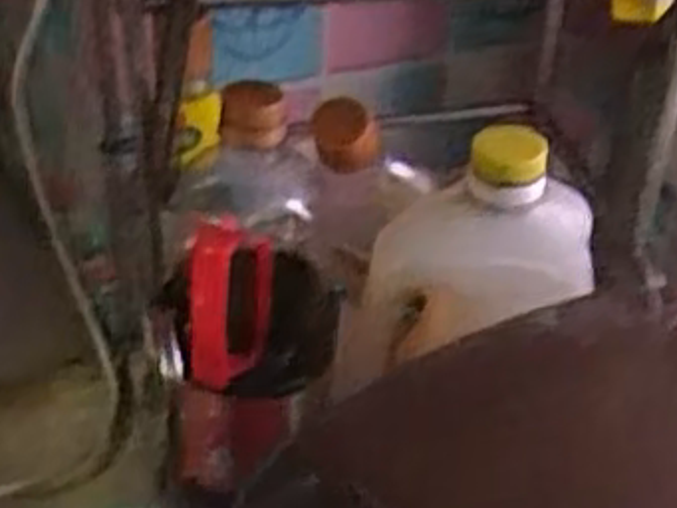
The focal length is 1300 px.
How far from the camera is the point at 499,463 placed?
2.037 feet

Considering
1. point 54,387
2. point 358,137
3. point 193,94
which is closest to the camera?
point 358,137

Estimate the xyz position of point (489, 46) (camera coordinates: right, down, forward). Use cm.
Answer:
(10.9, -14.9, 94.6)

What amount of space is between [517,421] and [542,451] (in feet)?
0.066

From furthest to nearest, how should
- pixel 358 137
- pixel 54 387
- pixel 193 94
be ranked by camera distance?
1. pixel 54 387
2. pixel 193 94
3. pixel 358 137

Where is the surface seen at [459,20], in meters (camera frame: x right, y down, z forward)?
(0.085, -0.163, 0.922)

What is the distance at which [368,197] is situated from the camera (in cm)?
74.3

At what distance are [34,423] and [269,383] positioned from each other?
0.870 feet

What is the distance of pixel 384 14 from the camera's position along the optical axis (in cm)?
90.9

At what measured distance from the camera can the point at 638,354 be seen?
592mm

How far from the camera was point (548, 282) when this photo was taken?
2.326 feet

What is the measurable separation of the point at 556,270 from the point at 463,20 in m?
0.277

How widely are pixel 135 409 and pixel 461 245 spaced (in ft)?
1.112

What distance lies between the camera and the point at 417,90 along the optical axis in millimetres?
973

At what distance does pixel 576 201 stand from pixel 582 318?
0.443 feet

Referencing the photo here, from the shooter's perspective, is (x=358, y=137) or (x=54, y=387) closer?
(x=358, y=137)

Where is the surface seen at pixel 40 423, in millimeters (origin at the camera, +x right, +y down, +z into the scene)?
(-213, 122, 931)

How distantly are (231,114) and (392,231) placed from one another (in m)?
0.107

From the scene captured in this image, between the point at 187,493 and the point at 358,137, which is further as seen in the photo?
the point at 187,493

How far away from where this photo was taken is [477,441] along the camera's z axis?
2.028 ft

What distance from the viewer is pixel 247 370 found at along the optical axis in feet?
2.410

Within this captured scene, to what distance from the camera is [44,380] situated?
3.101 feet
